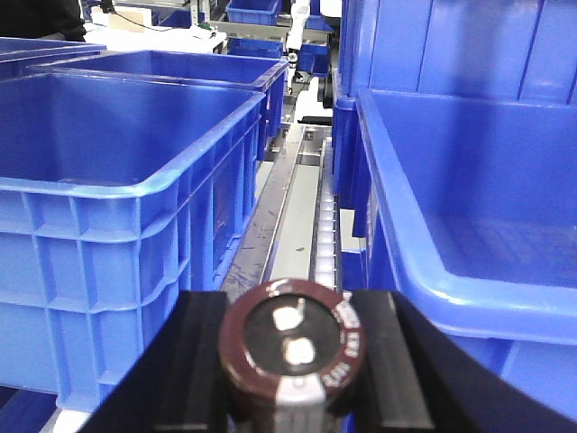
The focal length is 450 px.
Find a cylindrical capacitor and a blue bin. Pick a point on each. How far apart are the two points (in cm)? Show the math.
Cylindrical capacitor: pixel (291, 345), depth ≈ 8.3 cm
Blue bin: pixel (127, 176), depth ≈ 67.4 cm
Difference across the image ≈ 24.9 cm
Depth difference = 67.4 - 8.3 = 59.1 cm
Straight-line distance = √(difference across the image² + depth difference²) = √(24.9² + 59.1²) = 64.1 cm
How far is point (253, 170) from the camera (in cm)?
59.5
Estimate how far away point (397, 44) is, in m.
0.574
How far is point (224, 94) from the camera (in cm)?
60.4
